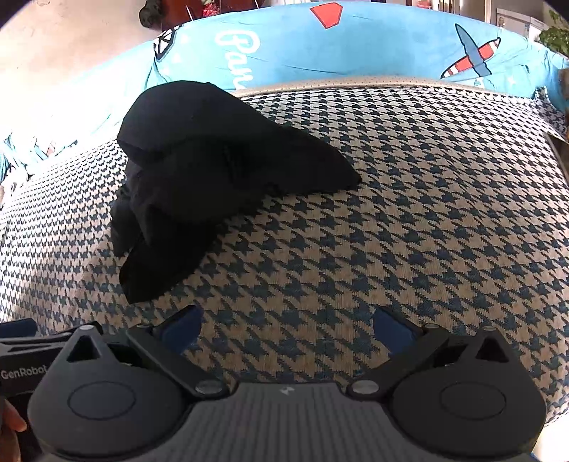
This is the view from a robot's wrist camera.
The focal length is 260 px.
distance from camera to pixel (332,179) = 0.24 m.
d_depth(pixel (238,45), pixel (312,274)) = 0.18 m.
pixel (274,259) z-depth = 0.21 m.
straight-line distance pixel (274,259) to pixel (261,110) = 0.27 m.
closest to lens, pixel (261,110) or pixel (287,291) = Pixel (287,291).
